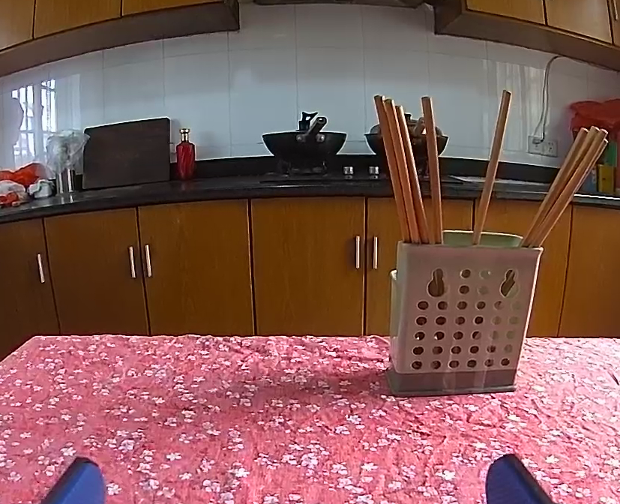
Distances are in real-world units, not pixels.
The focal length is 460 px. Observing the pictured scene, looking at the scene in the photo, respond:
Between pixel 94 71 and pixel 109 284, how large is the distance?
3.637 feet

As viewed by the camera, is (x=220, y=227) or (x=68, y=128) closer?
(x=220, y=227)

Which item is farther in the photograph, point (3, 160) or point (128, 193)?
point (3, 160)

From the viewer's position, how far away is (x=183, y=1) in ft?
5.00

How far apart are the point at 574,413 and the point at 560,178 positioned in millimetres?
211

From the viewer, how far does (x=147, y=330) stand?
154.4cm

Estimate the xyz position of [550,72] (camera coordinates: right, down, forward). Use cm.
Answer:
(118.9, -95.1, 197.2)

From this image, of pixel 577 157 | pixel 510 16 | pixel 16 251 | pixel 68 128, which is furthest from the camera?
pixel 68 128

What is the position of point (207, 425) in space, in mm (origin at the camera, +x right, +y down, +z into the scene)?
(-85, 141, 352)

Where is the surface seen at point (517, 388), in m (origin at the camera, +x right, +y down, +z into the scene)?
(0.206, 0.127, 0.407)

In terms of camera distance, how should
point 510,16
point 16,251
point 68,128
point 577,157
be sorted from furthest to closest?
point 68,128 > point 510,16 > point 16,251 > point 577,157

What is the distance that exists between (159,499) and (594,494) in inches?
11.92

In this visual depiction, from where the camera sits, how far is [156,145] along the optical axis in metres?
1.92

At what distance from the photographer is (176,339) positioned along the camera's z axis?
535 millimetres

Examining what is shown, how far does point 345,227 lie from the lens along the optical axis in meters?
1.51

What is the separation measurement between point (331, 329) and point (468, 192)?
26.47 inches

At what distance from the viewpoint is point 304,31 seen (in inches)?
75.52

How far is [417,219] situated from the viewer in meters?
0.36

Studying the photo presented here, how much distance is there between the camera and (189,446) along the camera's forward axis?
320 millimetres

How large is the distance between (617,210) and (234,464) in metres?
1.79

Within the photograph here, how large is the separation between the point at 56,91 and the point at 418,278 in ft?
7.14

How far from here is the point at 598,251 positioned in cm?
155.0

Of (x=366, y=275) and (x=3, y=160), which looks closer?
(x=366, y=275)
